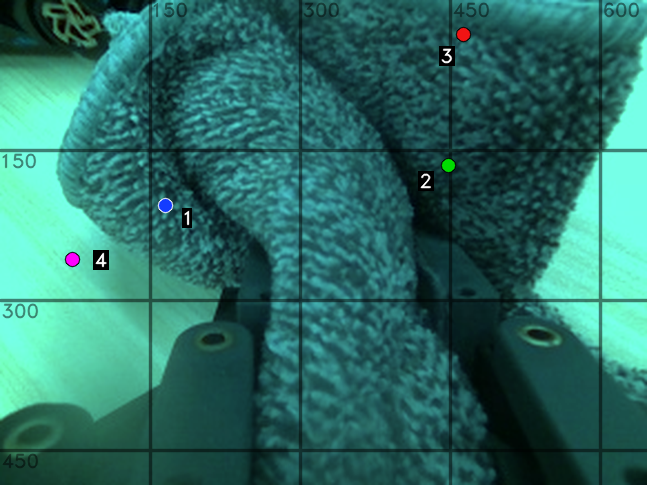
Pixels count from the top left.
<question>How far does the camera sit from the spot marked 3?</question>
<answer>2.8 inches</answer>
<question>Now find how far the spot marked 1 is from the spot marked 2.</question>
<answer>1.9 inches</answer>
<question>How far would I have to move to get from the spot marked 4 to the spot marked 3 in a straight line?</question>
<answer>4.1 inches</answer>
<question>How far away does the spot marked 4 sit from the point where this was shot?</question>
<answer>4.7 inches</answer>
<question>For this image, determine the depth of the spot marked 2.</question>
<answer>3.3 inches</answer>
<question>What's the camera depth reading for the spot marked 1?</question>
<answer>3.3 inches</answer>
